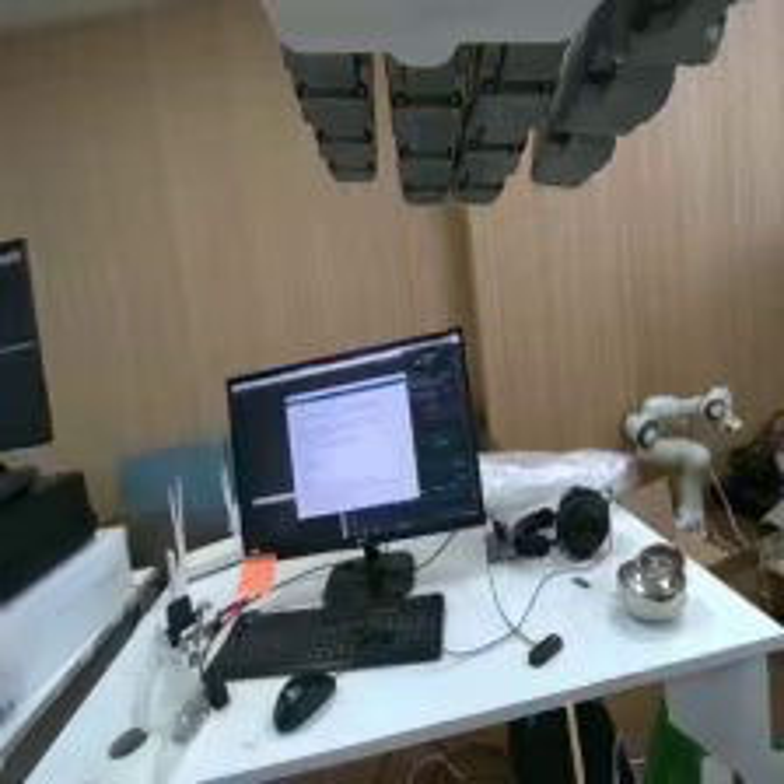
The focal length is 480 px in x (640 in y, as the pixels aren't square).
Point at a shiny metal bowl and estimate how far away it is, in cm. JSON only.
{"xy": [652, 589], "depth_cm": 80.3}
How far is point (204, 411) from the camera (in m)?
2.685
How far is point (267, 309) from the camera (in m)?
2.677
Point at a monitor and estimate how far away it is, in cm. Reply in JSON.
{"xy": [355, 442], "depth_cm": 104.9}
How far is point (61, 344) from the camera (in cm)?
260.6
